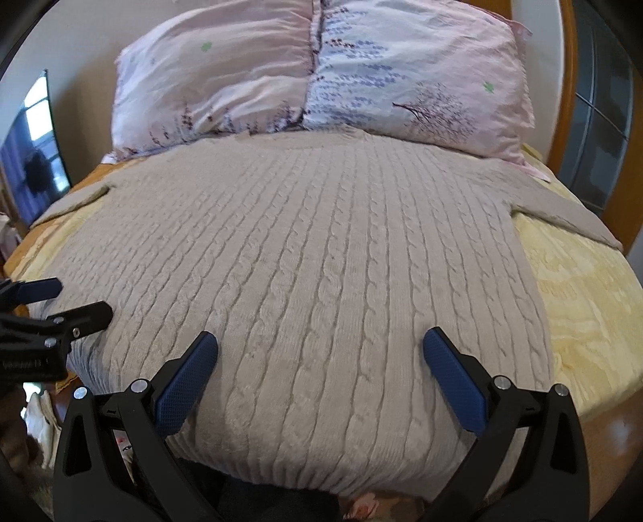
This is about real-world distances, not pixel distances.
How far is the point at <416, 79> away from the point at <417, 171>? -> Approximately 18.8 centimeters
Estimate how far from the lens the point at <358, 59> is. -> Approximately 29.9 centimeters
What distance is the point at <299, 367> from the camera at? -> Approximately 10.0 centimeters
